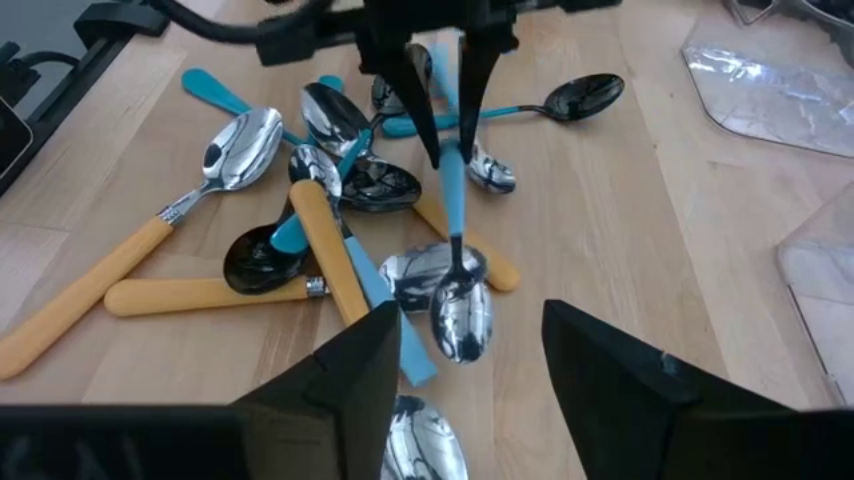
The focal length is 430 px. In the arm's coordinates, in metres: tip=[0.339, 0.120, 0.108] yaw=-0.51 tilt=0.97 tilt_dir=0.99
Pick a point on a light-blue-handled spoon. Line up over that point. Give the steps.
Light-blue-handled spoon: at (451, 200)
Where the gripper would land: (425, 415)
Offset right in the picture ≈ 0.011 m
Offset up in the picture ≈ 0.108 m
Picture right, in the arm's axes = (cos(yaw), sin(yaw)) = (cos(-0.51), sin(-0.51)) = (0.873, -0.488)
Picture up, in the arm's axes = (-sin(yaw), cos(yaw)) = (0.488, 0.873)
Move = offset right · picture right + offset up · picture up = 0.011 · (0.873, -0.488) + 0.108 · (0.488, 0.873) = (0.062, 0.089) m
Goal = tip + move = (0.339, 0.120) + (0.062, 0.089) = (0.401, 0.209) m
Length of the move = √(0.062² + 0.089²) = 0.108 m
Lined up before the move (within 0.02 m)? 0.108 ≥ 0.02, so no
